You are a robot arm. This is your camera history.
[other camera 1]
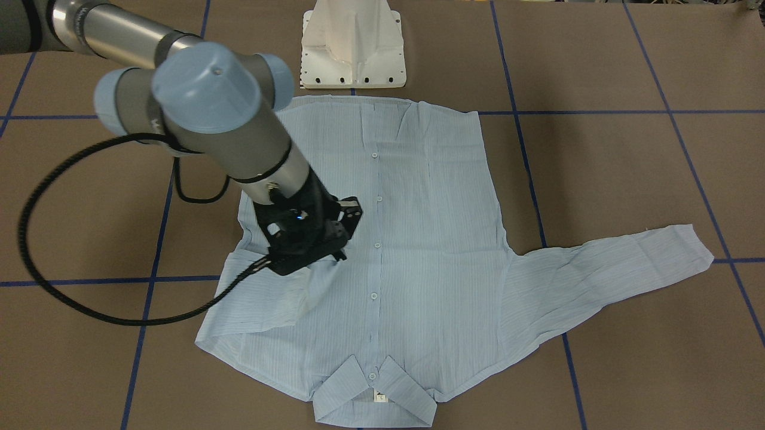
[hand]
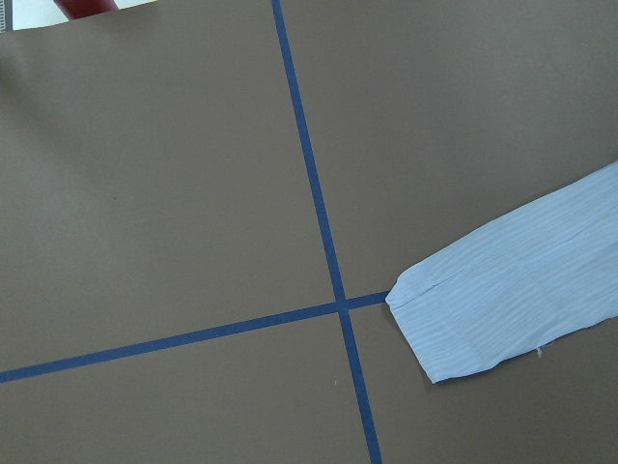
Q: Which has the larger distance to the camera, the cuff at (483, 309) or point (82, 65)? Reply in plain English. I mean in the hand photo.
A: Point (82, 65), I'd say.
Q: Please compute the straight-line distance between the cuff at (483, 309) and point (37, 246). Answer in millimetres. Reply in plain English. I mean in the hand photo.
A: I get 451 millimetres.
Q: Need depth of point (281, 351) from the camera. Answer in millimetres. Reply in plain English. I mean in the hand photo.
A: Close to 424 millimetres.
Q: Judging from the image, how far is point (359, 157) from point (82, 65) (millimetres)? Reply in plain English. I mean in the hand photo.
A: It's about 340 millimetres.
